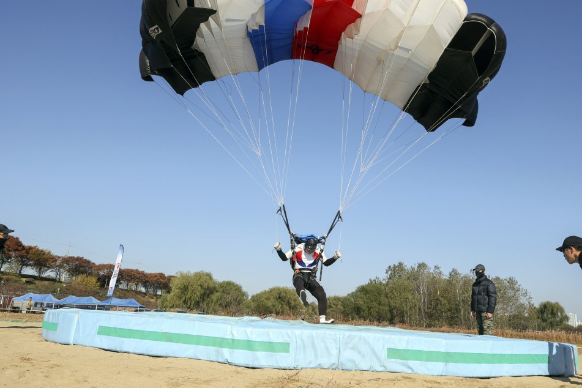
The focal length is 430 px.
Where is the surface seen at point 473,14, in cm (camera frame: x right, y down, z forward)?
(323, -317, 719)

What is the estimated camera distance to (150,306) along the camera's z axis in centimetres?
6121

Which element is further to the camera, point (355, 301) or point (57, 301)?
point (355, 301)

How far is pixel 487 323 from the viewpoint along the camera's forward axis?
8259mm

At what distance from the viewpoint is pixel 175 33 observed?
7.33 m

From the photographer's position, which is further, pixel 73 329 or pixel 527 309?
pixel 527 309

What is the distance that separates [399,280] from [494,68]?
36010 millimetres

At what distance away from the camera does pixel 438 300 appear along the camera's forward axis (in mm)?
41887

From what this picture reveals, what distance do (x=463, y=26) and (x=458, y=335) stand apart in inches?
206

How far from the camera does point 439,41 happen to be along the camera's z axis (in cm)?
755

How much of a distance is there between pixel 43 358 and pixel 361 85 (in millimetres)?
7376

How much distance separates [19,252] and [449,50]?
71302 mm

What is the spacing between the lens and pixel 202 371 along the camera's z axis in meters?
4.32

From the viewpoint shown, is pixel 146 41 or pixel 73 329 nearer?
pixel 73 329

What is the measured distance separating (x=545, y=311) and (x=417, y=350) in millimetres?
51102

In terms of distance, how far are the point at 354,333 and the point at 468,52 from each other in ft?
18.1

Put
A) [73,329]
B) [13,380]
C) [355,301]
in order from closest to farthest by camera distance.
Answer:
[13,380] → [73,329] → [355,301]

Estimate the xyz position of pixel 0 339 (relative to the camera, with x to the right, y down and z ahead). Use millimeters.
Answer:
(-3787, 1902, 5948)

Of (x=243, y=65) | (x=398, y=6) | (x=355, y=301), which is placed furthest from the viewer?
(x=355, y=301)

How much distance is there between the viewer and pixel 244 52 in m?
8.57

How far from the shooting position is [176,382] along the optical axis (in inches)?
150

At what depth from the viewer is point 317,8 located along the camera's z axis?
25.5 ft

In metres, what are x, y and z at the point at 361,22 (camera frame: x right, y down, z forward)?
(1.35, -3.27, 7.91)
